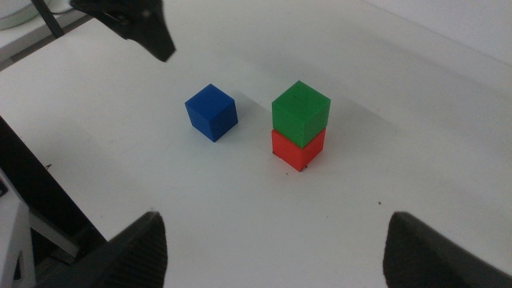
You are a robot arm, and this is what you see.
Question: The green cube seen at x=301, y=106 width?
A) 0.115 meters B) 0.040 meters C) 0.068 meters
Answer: C) 0.068 meters

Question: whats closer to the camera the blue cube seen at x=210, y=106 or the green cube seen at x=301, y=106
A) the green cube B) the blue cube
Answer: A) the green cube

